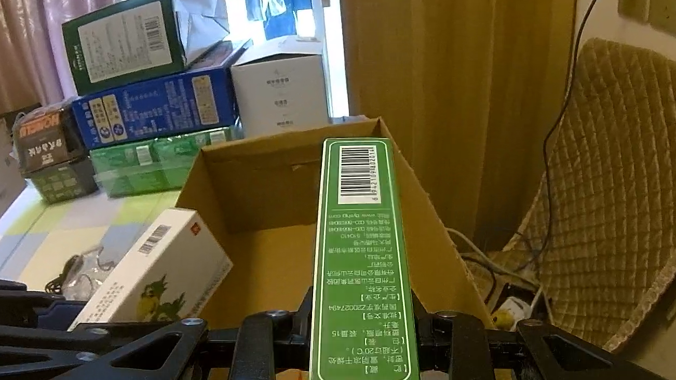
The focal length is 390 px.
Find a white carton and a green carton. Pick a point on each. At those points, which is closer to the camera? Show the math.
White carton: at (153, 270), depth ≈ 14.7 cm
Green carton: at (361, 270), depth ≈ 10.9 cm
Depths: 10.9 < 14.7
Closer: green carton
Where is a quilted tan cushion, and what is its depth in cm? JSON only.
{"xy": [636, 177], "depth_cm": 51.4}
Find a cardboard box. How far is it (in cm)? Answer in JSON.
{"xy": [257, 198], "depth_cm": 45.8}
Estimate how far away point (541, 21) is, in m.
0.680
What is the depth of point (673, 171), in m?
0.429
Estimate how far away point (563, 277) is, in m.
0.729
